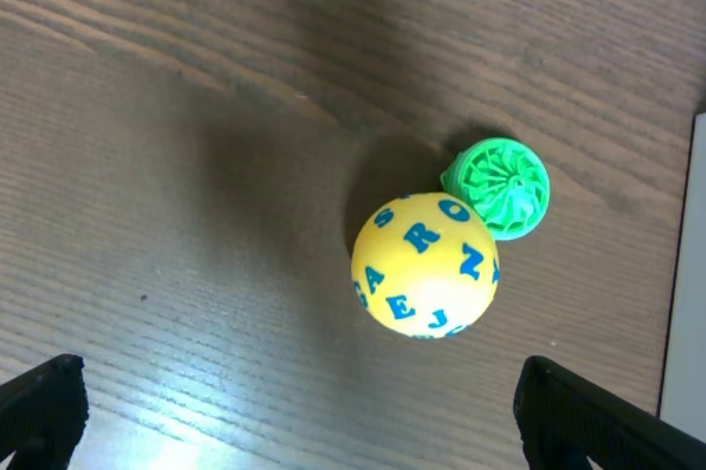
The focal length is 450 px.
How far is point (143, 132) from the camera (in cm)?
23.6
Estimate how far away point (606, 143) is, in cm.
25.8
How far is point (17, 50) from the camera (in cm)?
23.4
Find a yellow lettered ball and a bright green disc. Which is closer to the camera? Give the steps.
Yellow lettered ball: at (425, 250), depth: about 18.1 cm
Bright green disc: at (495, 176), depth: about 21.9 cm
Depths: 18.1 < 21.9
Closer: yellow lettered ball
